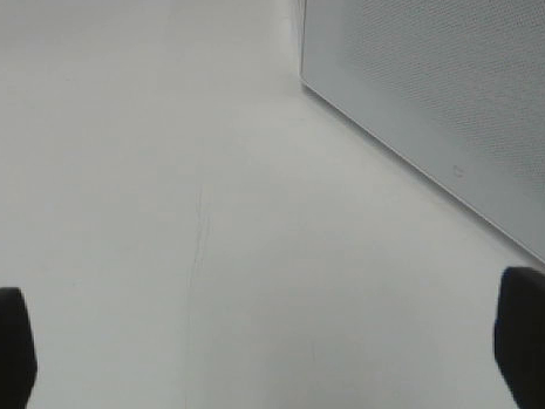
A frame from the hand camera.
The 3D distance between the point at (x=285, y=181) and the point at (x=188, y=39) comes to 0.22 metres.
A string stretched from the point at (x=286, y=21) to the point at (x=293, y=397) would measure 0.40 metres.
The point at (x=403, y=188) sits 0.47 metres from the camera.
